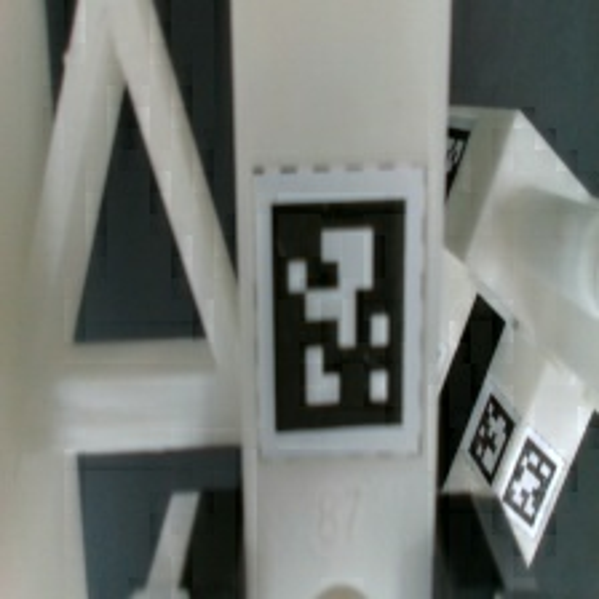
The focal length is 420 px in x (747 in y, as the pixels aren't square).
<question>From the camera's point of view, is pixel x=562, y=536 more than 13in away?</question>
<answer>No.</answer>
<question>Checking: how far is pixel x=504, y=480 from my camera right now? A rough figure will do.</question>
<answer>8in.</answer>
<question>How far do you reckon pixel x=552, y=81 is from pixel x=504, y=480? A rough figure will do.</question>
<answer>4in.</answer>
